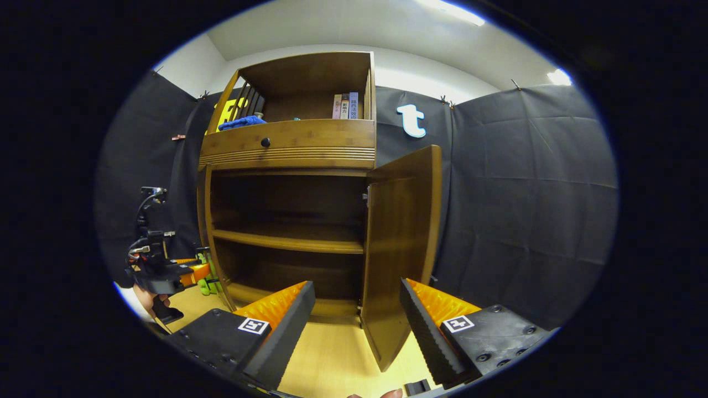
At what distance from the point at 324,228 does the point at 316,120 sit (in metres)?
0.464

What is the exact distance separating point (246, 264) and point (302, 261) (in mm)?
296

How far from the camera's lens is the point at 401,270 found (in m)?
0.221

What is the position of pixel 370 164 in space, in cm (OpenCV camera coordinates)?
(3.9, -10.9, 42.6)

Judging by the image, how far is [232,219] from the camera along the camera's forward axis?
62.6 centimetres

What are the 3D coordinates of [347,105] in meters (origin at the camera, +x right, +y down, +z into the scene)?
(-0.033, -0.458, 0.628)

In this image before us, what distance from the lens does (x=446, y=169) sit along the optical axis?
1.050m

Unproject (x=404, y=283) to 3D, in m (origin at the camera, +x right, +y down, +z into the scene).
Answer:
(0.043, 0.079, 0.136)

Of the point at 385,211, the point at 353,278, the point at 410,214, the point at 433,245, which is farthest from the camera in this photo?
the point at 353,278

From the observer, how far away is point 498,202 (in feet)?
2.318

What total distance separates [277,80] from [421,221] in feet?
2.963

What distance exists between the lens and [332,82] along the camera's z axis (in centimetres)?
64.8

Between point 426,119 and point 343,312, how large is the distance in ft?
4.285

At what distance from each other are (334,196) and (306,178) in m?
0.166

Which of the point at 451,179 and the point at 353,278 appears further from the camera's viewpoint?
the point at 451,179

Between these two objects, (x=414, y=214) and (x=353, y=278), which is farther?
(x=353, y=278)

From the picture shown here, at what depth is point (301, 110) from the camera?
2.498ft

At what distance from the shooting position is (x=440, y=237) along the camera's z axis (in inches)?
42.29

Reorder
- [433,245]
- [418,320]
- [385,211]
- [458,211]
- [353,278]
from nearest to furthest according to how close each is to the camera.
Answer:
[418,320], [433,245], [385,211], [353,278], [458,211]

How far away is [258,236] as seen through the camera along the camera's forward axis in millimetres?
505

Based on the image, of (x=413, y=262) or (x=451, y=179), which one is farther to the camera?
(x=451, y=179)

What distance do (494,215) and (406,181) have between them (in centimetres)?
84.5

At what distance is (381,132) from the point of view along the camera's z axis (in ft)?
3.267
